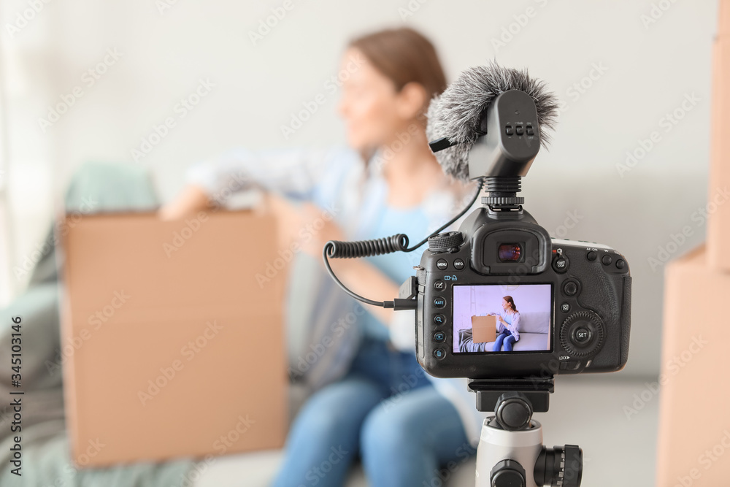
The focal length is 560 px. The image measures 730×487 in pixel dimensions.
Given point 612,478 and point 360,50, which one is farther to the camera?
point 360,50

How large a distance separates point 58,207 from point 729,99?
150 centimetres

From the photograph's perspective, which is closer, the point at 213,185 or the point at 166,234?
the point at 166,234

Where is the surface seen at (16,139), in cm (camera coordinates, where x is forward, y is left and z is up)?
(154, 97, 29)

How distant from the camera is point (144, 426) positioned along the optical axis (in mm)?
1162

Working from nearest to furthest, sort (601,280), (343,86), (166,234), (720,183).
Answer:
(601,280)
(720,183)
(166,234)
(343,86)

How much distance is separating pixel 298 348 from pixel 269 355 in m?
0.29

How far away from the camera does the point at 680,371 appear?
913 mm

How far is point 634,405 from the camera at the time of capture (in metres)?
1.16

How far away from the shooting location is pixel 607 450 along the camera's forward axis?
1.02 metres

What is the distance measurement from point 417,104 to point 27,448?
113 centimetres

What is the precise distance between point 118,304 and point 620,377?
1095mm

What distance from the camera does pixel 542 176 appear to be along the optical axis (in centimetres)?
124

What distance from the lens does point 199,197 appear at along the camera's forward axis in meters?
1.35

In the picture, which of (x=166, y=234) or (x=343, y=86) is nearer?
(x=166, y=234)

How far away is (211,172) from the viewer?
4.47 ft

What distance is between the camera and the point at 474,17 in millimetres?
1375

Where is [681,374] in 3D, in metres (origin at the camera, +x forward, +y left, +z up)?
(0.92, -0.52, -0.22)

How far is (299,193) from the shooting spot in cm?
143

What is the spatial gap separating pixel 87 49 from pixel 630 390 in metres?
1.66

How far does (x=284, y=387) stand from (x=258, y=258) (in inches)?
11.4

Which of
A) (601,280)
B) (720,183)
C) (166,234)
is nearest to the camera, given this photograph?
(601,280)

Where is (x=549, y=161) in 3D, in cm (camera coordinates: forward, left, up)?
(134, -44, 20)
